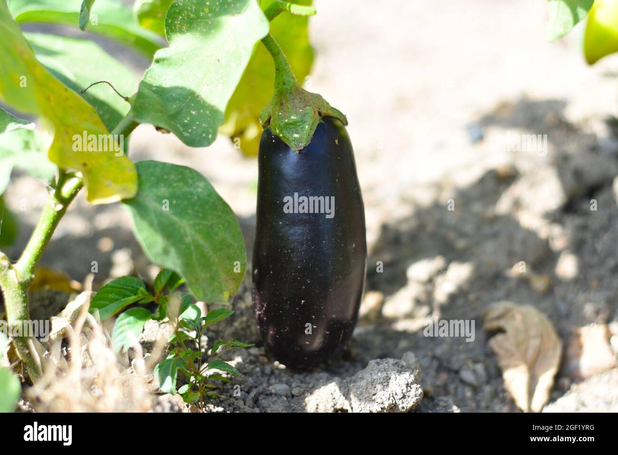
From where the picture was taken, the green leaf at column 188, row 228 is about 0.577 metres away.
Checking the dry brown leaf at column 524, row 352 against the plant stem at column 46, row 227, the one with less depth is the plant stem.
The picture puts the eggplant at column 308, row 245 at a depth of 0.634 metres.
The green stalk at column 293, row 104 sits 0.626 metres from the camera.
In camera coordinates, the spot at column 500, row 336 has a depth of 0.725 metres.
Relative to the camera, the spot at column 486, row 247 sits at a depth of 0.843 metres.
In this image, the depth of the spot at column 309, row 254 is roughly 0.635 metres.
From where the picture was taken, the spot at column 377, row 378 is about 0.635 metres away.
